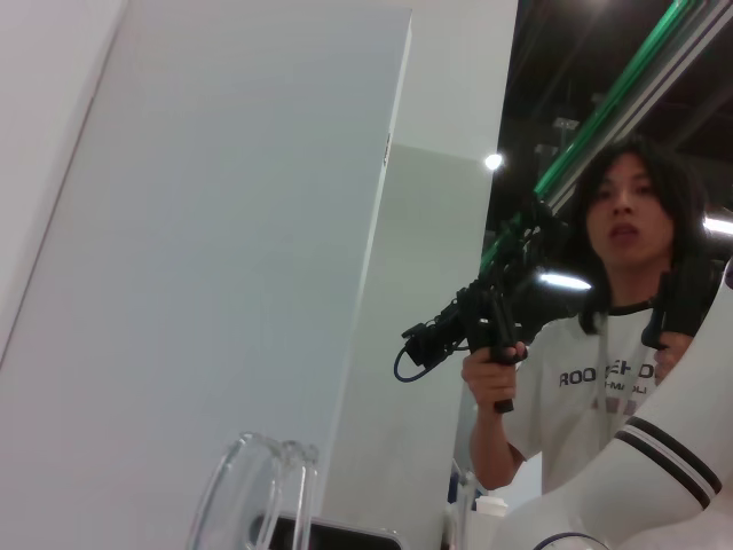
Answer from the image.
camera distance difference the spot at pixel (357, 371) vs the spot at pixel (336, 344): 0.95 metres
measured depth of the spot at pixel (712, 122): 3.85 metres
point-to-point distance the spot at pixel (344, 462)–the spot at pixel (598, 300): 0.85 metres
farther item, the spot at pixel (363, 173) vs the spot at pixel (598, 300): The spot at pixel (598, 300)
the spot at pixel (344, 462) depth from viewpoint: 1.71 metres
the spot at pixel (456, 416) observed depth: 1.78 metres
